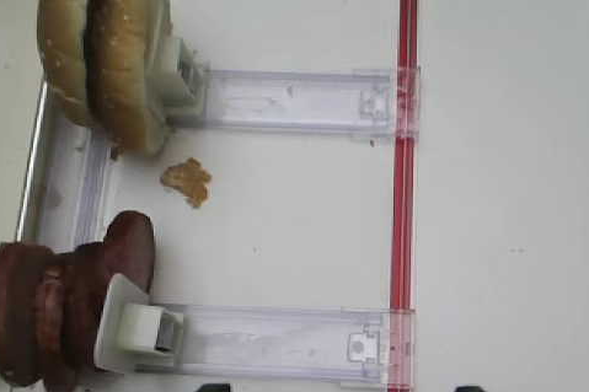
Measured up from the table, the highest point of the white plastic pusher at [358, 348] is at 55 mm.
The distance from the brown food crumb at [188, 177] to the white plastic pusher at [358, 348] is 127 mm.
